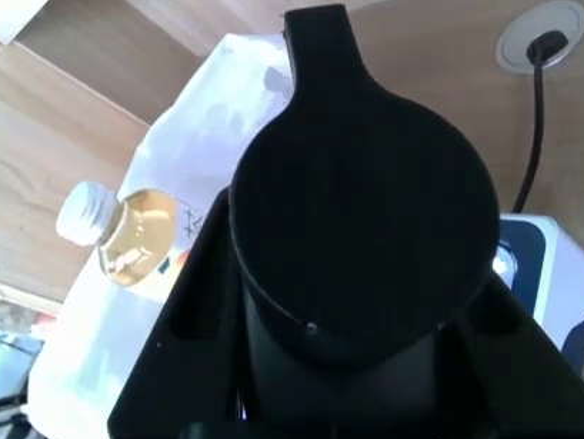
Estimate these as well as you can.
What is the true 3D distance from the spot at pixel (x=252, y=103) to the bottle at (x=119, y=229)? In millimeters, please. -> 121 mm
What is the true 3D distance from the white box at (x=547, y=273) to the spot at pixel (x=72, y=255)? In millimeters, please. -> 672 mm
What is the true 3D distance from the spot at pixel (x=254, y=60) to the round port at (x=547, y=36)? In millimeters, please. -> 194 mm
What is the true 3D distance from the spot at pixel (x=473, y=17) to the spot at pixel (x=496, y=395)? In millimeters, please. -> 363 mm
